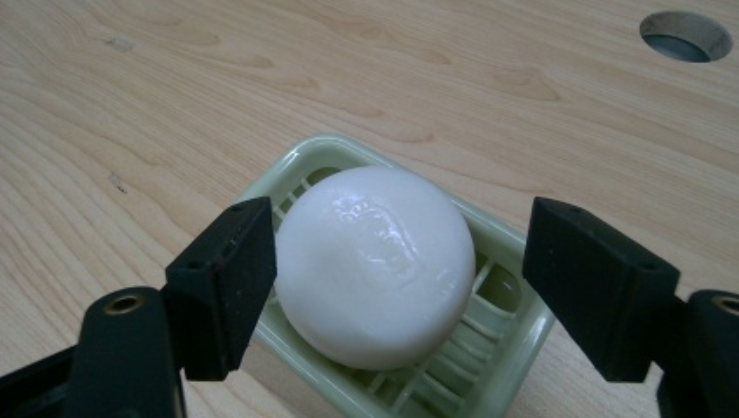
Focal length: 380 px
### From where the camera stands, is the point at (685, 124) or the pale green soap dish at (487, 366) closer?
pale green soap dish at (487, 366)

### How far off is the round white soap at (375, 262) from the pale green soap dish at (487, 366) in centimetres? Just the number.
5.3

### Which is nearer to the camera, would you say: the round white soap at (375, 262) or the point at (609, 100)?
round white soap at (375, 262)

### How far is the point at (724, 215) from where the picture was taken in centimetres? Just the number.
17.1

### Pick the nearer of the point at (502, 288) and the point at (363, 206).
point at (363, 206)

### Next, the distance between the point at (633, 225) and the point at (685, 124). Use centimetres. Just the number.
7.5

### Please tell me whether the point at (633, 225) or the point at (670, 61) is farther from the camera.
point at (670, 61)

### How far is it from the point at (502, 288) over to the point at (724, 215) in centimetres? Just the number.
11.6

